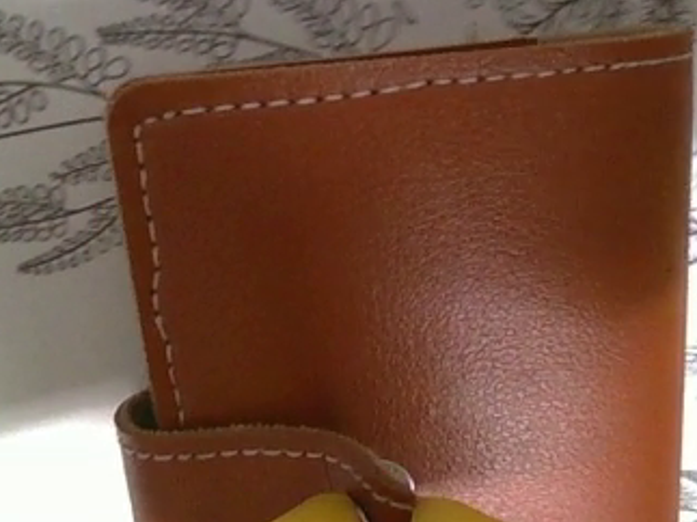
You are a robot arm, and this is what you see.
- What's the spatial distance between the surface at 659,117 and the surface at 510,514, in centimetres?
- Approximately 5.4 cm.
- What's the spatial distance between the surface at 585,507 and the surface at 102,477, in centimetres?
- Approximately 6.7 cm.
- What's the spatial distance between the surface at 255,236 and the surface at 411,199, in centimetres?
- Approximately 1.8 cm.
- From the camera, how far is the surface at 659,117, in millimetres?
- Roughly 101 mm.
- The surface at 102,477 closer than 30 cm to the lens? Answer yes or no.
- yes
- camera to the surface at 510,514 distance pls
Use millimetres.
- Estimated at 111 mm.
